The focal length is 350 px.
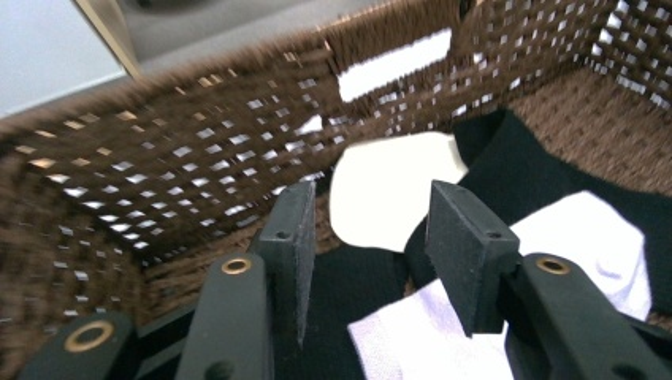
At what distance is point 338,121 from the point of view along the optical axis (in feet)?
0.669

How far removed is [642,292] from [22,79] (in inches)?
60.83

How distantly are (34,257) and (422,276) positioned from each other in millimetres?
170

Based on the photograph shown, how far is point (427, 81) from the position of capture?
217mm

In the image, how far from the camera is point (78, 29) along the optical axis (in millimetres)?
1077

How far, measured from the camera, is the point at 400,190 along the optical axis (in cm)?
21.5

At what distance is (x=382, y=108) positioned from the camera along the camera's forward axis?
21.5 centimetres

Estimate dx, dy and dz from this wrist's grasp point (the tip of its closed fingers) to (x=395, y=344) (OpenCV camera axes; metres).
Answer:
(0.020, 0.070, 0.058)

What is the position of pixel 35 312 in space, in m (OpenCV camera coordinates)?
(-0.098, 0.040, 0.112)

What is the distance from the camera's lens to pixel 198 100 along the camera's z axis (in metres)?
0.156

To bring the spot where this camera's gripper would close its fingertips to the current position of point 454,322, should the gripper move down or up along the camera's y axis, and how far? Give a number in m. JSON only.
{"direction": "down", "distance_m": 0.060}

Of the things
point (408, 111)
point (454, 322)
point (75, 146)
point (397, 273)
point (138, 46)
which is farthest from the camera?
point (138, 46)

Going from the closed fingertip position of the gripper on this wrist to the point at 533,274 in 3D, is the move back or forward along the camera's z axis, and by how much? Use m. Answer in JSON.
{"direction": "back", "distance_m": 0.046}

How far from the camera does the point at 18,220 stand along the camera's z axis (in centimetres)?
12.3

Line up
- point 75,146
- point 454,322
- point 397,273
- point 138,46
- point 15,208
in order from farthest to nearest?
point 138,46
point 397,273
point 454,322
point 75,146
point 15,208

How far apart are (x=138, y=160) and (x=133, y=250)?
0.069 metres

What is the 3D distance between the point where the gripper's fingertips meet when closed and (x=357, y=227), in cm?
9.3

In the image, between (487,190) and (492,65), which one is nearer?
(487,190)

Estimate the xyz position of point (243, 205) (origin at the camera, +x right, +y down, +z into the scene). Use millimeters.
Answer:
(-59, 9, 220)

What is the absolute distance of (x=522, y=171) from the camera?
0.588ft

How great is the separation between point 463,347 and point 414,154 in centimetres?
11.7

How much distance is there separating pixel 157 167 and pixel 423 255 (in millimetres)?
147

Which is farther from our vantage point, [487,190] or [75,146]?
[487,190]

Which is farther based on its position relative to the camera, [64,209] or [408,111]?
[408,111]

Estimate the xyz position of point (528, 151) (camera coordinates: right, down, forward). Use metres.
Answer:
(0.102, -0.021, 0.182)

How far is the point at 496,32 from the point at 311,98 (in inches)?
5.02

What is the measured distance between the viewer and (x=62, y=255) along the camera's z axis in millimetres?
137
